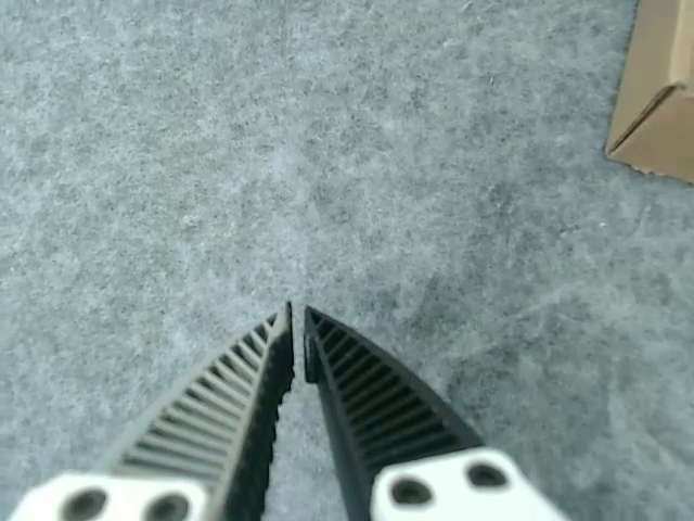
How much distance separates the camera from the box near (660,102)?
[1] 14.6 cm
[2] 26.8 cm
[1] 14.6 cm
What's the length of the vector from pixel (28,327) to the box near (660,102)?
[1] 12.1 cm
[2] 6.7 cm
[3] 22.1 cm
[4] 3.7 cm
[3] 22.1 cm
Say how far pixel (538,256) is from pixel (7,339).
[1] 4.0 cm
[2] 1.8 cm
[3] 19.0 cm
[4] 8.7 cm
[3] 19.0 cm
I'm checking: pixel (28,327) further than 40 cm from the camera?
[1] No
[2] Yes
[1] No
If you measured straight from pixel (116,227) to pixel (255,224) with a ruler, what would you get?
[1] 5.3 cm
[2] 8.2 cm
[1] 5.3 cm
Pixel (375,282) from pixel (673,364), distance?
[1] 9.9 cm
[2] 22.3 cm
[3] 14.9 cm
[1] 9.9 cm
